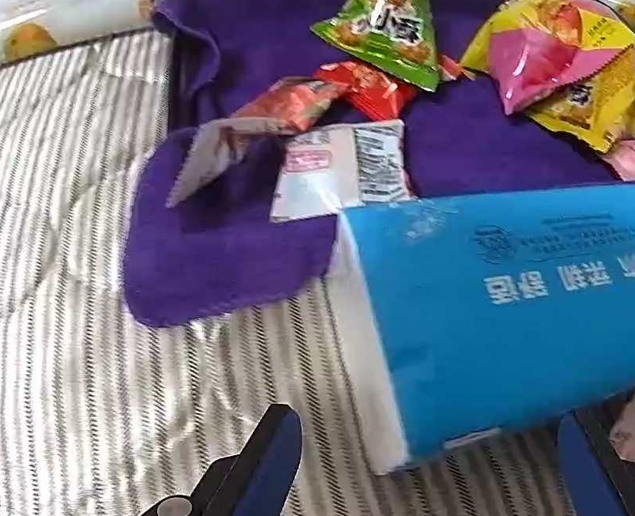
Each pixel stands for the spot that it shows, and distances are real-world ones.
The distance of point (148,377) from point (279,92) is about 0.141 m.
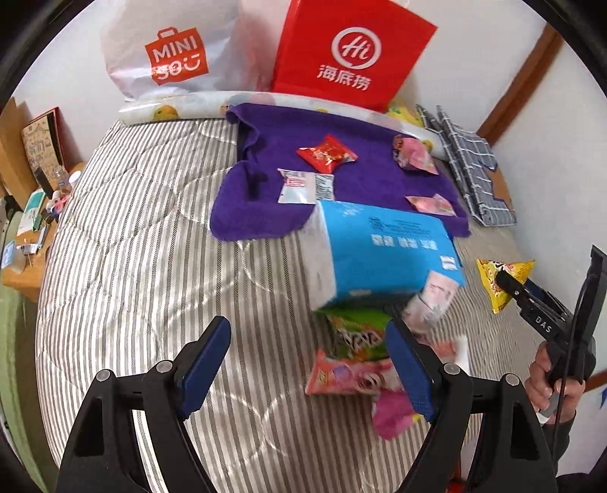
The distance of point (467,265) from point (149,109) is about 0.549 m.
